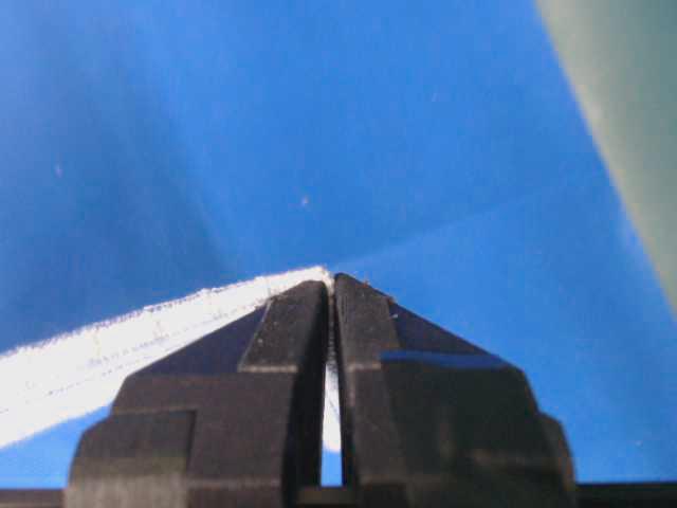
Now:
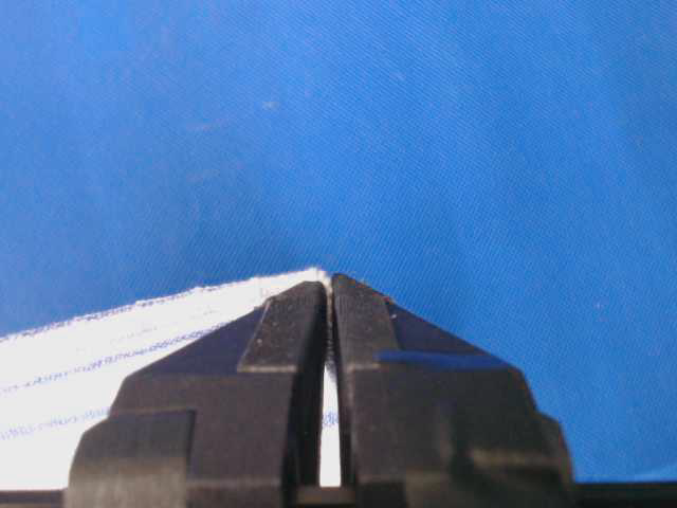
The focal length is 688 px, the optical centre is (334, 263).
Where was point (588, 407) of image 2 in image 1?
[444, 165]
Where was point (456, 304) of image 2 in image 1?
[330, 91]
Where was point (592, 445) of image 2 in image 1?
[449, 193]
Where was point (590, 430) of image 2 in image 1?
[447, 182]
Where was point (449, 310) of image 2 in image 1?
[325, 96]
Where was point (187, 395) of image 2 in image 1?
on the gripper
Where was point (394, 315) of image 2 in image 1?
on the gripper
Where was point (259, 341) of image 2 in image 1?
on the gripper
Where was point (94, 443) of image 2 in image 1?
on the gripper
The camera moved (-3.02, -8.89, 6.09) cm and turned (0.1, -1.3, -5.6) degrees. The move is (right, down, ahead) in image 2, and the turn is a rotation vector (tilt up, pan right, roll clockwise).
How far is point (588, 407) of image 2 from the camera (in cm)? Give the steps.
Match in image 1: (444, 165)
Lens distortion: small
Corrected for the turn = (444, 165) rotated by (-0.1, 1.3, 5.6) degrees = (469, 178)
Shift in y = 178 − 407 = -229 px
Pixels from centre = 178 − 263 = -85 px
Depth = (focal length × move down − pixels from centre × move ahead) / shift = (688 × (-8.89) − (-85) × 6.09) / (-229) = (-6116.32 − (-517.65)) / (-229) = -5598.67 / (-229) = 24.4 cm
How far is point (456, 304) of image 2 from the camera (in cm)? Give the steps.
Match in image 1: (330, 91)
Lens distortion: small
Corrected for the turn = (330, 91) rotated by (-0.1, 1.3, 5.6) degrees = (362, 93)
Shift in y = 93 − 304 = -211 px
Pixels from centre = 93 − 263 = -170 px
Depth = (focal length × move down − pixels from centre × move ahead) / shift = (688 × (-8.89) − (-170) × 6.09) / (-211) = (-6116.32 − (-1035.3)) / (-211) = -5081.02 / (-211) = 24.1 cm
